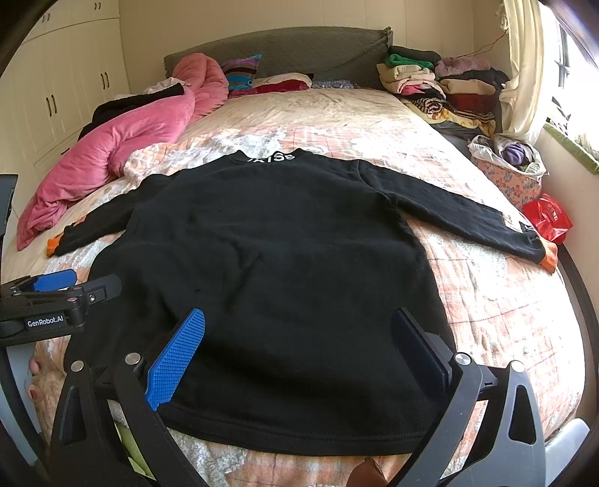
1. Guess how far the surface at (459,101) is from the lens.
40.9 in
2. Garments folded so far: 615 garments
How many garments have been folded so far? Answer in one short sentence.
So far, 615 garments have been folded.
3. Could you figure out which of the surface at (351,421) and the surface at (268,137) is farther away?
the surface at (268,137)
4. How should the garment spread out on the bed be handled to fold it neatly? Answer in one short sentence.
Smooth it flat, fold both sleeves inward, then fold the bottom hem up toward the collar.
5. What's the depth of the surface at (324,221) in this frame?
11.3 in
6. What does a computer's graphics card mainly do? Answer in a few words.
Renders images for the display
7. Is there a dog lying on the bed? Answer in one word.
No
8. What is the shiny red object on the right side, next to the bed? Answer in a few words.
A red plastic bag
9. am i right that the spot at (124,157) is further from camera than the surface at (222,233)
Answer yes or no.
yes
